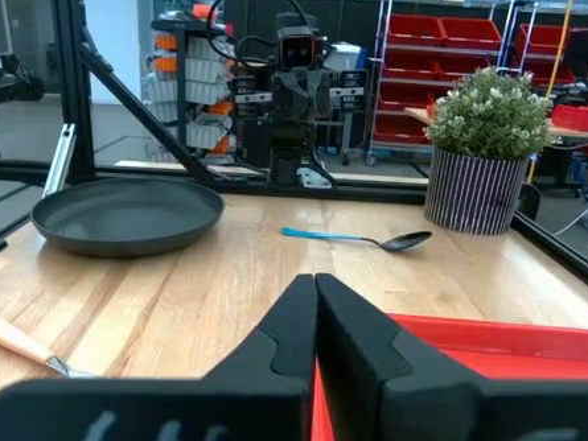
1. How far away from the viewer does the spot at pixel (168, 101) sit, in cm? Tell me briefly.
The camera is 219.0 cm from the spot at pixel (168, 101).
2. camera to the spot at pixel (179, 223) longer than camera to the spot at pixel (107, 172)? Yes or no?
no
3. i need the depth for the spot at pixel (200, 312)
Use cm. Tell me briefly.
Its depth is about 38.7 cm.
